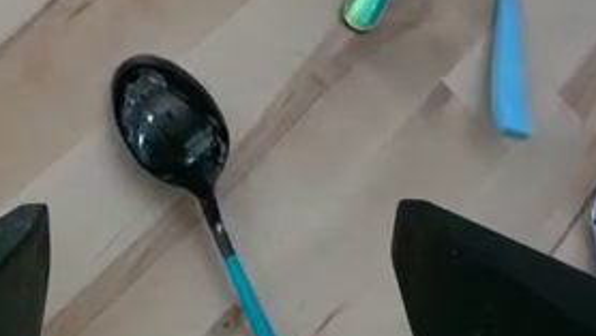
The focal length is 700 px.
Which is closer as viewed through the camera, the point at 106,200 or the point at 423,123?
the point at 106,200

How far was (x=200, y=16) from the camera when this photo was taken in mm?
305

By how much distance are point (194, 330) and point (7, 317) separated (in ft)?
0.628

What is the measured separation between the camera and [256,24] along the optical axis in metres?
0.314

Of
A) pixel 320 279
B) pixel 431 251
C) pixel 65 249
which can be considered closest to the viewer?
pixel 431 251

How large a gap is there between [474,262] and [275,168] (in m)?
0.211

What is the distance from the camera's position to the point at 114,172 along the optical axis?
0.271 m

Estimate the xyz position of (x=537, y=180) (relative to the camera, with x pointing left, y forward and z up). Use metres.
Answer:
(-0.107, 0.346, -0.005)

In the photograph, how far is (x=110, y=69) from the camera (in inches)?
11.10

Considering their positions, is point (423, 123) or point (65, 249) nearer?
point (65, 249)

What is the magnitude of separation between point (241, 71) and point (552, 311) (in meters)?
0.239

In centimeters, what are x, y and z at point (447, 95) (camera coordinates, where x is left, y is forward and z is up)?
(-6.7, 34.2, 3.5)

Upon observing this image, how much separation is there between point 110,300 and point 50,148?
0.064 m

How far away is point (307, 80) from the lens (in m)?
0.316

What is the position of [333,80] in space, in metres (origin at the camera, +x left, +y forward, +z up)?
(-0.015, 0.321, 0.040)

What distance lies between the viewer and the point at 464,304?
0.093 m

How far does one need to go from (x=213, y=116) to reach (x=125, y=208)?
0.051 meters

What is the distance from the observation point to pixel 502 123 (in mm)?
330

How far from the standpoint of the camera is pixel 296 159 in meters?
0.303

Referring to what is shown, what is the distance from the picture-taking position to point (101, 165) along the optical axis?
27.0 cm

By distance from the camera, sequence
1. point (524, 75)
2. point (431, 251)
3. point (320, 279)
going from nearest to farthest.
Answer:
point (431, 251)
point (320, 279)
point (524, 75)

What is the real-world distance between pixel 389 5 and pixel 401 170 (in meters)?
0.082

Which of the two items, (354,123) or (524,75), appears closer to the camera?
(354,123)
